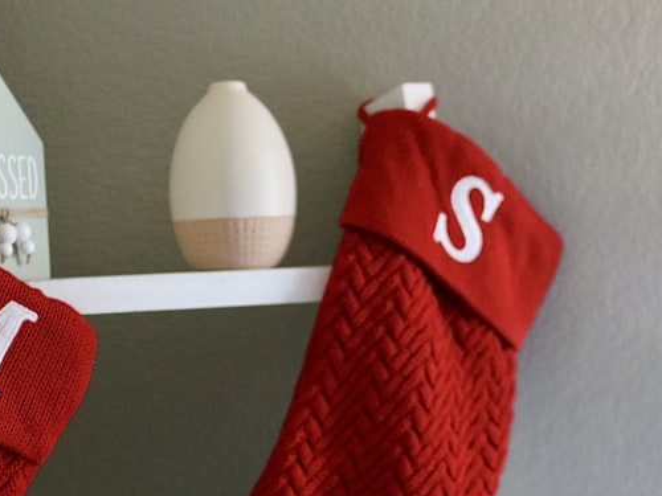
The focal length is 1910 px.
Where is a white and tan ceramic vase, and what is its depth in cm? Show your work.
Pixel: (232, 183)
Endpoints: (228, 80), (236, 269)
Span in the image = √((236 − 228)² + (269 − 80)²) = 189 px
True span ≈ 13.6 cm
Distance from the camera = focal length × true span / span in the image = 1910 × 13.6 / 189 = 137.4 cm
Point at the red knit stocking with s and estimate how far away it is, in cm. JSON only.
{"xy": [400, 445], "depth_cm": 134.9}
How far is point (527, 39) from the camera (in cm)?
147.3
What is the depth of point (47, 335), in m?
1.237
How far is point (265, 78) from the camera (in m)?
1.521
